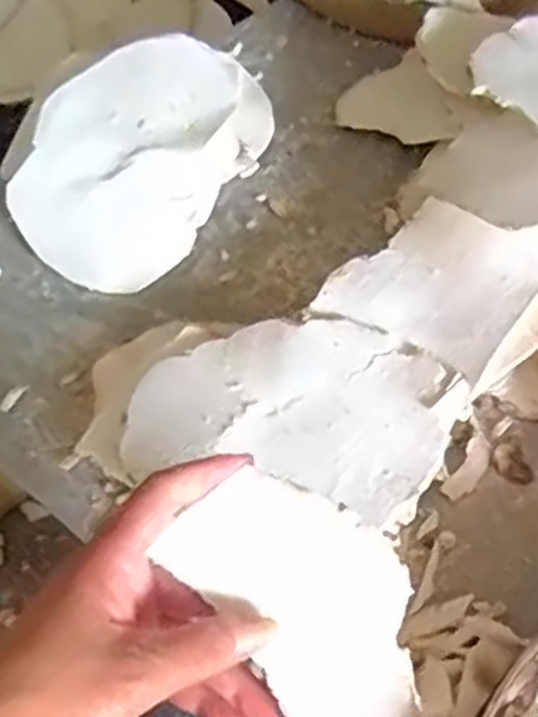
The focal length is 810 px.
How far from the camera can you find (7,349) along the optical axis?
1.724 ft

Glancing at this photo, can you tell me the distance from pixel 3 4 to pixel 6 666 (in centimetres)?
100.8

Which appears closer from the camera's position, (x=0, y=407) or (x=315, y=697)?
(x=315, y=697)

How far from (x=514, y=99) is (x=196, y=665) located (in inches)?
14.99

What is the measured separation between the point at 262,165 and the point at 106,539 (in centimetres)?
35.4

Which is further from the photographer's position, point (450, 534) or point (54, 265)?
point (54, 265)

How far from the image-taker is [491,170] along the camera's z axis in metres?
0.48

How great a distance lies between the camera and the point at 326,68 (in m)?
0.66

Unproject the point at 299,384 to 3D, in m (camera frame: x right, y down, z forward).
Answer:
(0.018, 0.015, 0.452)

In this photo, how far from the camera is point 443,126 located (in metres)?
0.57

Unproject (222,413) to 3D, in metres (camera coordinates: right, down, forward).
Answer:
(-0.025, 0.031, 0.451)

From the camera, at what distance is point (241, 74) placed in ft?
2.08

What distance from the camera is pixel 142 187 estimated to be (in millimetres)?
570

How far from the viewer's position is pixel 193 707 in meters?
0.32

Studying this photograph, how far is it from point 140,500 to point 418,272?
9.28 inches

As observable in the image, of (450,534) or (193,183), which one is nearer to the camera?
(450,534)

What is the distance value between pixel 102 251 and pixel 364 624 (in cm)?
32.7

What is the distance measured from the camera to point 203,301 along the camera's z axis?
1.757 feet

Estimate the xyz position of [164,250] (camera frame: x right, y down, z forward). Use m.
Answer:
(-0.067, -0.070, 0.551)

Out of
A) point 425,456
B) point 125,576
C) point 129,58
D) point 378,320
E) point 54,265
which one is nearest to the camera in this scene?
point 125,576

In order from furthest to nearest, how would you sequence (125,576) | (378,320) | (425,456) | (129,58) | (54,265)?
(129,58), (54,265), (378,320), (425,456), (125,576)

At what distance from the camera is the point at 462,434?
45.7 centimetres

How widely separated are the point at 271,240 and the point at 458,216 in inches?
5.21
